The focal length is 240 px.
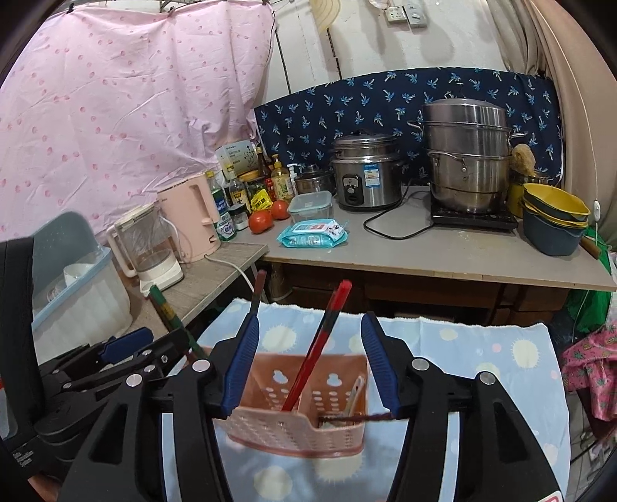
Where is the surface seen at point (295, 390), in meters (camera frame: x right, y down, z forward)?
(-0.015, 0.129, 0.210)

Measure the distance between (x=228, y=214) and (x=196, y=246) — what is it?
20.8 centimetres

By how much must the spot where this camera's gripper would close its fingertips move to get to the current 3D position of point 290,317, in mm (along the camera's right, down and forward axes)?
(-38, 76, 328)

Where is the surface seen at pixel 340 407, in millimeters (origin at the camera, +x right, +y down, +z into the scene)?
(37, 179, 250)

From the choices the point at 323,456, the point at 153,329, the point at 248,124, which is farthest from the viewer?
the point at 248,124

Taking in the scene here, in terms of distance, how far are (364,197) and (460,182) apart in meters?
0.327

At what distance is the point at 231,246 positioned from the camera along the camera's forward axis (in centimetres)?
72.0

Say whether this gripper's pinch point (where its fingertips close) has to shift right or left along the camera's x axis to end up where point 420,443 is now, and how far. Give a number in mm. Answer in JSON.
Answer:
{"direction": "right", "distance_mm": 27}

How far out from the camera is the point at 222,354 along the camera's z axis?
85 millimetres

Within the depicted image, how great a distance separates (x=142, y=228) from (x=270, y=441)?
23.11 inches

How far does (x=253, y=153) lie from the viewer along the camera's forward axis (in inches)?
44.82

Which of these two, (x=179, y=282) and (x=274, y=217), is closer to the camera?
(x=179, y=282)

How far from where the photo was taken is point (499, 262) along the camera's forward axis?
1.424ft

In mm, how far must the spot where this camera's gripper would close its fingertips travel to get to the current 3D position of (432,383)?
76

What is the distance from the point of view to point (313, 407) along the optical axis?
9.56 inches

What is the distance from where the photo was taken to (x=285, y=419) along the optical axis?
165 mm

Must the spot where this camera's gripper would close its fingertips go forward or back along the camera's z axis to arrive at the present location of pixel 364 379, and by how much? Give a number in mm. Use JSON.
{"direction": "forward", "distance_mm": 81}

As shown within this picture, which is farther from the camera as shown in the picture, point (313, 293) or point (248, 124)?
point (248, 124)

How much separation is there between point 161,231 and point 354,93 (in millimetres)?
899

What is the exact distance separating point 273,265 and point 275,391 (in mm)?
605

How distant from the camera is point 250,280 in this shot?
0.620 meters

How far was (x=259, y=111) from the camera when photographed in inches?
41.47

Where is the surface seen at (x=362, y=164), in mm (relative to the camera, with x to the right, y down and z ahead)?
(168, -305, 716)

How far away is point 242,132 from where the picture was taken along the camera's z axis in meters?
1.060

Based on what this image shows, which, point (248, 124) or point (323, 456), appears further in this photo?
point (248, 124)

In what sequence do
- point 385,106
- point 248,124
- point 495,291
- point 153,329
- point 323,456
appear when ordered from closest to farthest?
point 323,456 → point 153,329 → point 495,291 → point 385,106 → point 248,124

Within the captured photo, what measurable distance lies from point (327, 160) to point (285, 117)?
0.305 meters
